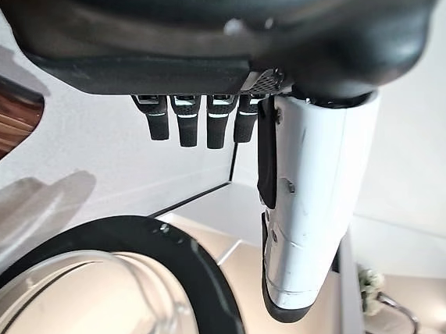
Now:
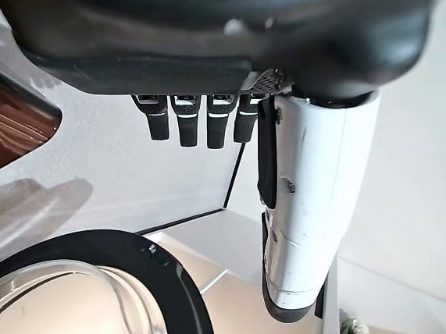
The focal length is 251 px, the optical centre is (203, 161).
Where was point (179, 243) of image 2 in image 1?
[190, 221]
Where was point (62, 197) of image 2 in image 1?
[66, 192]
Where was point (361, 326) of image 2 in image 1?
[376, 275]
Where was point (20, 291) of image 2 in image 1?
[39, 287]
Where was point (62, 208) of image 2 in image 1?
[68, 203]
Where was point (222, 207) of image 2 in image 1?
[227, 180]
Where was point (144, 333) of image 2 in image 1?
[167, 311]
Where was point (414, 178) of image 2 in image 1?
[418, 124]
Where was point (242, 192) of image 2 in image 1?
[245, 163]
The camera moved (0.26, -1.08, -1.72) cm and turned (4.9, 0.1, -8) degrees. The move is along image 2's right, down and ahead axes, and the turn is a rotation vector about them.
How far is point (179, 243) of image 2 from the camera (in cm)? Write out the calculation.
In image 1: (190, 221)
Lens distortion: small
With the camera's turn undone = (190, 221) rotated by (-4.9, -0.1, 8) degrees = (179, 242)
Shift in y = 242 - 243 = -1 px, too small to triangulate
Depth by eye: about 100.7 cm
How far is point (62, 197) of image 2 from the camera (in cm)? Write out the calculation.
In image 1: (66, 192)
Lens distortion: small
With the camera's turn undone = (66, 192) rotated by (-4.9, -0.1, 8) degrees = (59, 194)
Shift in x = 59 - 62 = -3 px, too small to triangulate
Depth by eye: about 67.6 cm
